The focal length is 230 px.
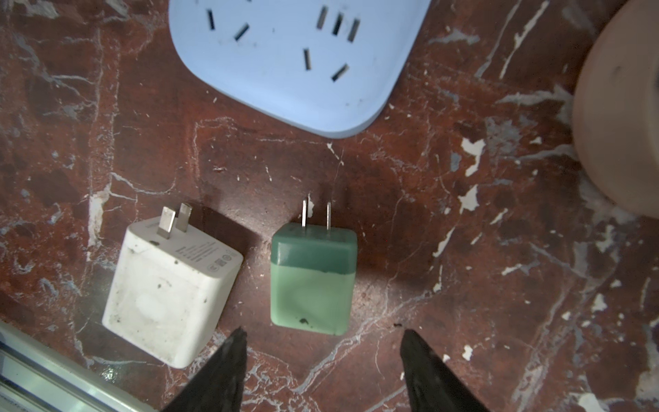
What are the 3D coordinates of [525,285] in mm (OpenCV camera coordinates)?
(107, 38, 122)

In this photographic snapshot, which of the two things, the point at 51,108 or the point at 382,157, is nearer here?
the point at 382,157

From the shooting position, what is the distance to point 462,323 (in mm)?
129

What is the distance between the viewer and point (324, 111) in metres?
0.092

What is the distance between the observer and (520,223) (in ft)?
0.384

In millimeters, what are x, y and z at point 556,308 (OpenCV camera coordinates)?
(123, 49, 121)

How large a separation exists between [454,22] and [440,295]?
12.7 cm

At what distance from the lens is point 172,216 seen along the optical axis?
0.117 metres

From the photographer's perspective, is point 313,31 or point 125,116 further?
point 125,116

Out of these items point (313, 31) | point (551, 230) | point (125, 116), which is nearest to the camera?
point (313, 31)

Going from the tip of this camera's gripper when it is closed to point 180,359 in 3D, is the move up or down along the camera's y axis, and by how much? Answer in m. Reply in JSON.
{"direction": "down", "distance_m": 0.024}

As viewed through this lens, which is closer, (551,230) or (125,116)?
(551,230)

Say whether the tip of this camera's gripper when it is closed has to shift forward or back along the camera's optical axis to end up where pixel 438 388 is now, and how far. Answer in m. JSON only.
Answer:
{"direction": "back", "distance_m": 0.030}

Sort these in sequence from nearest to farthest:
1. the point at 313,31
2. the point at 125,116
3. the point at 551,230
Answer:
the point at 313,31 < the point at 551,230 < the point at 125,116

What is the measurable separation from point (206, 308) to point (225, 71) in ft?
0.339

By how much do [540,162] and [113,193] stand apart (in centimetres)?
24.0

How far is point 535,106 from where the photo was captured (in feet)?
0.355

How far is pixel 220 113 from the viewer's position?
12.9 cm

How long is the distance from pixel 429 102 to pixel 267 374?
0.588ft

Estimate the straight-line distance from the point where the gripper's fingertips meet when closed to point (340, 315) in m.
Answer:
0.019

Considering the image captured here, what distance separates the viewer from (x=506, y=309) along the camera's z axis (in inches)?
4.92

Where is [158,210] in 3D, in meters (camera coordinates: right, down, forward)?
(-0.101, 0.002, 0.144)

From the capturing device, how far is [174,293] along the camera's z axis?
4.49 inches

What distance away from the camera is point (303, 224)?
0.129 meters

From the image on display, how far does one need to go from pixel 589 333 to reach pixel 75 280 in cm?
31.6

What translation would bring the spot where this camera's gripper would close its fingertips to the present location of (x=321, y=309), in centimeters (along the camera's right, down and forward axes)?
(0.1, -0.5, 1.6)

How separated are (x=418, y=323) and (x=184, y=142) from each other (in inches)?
6.56
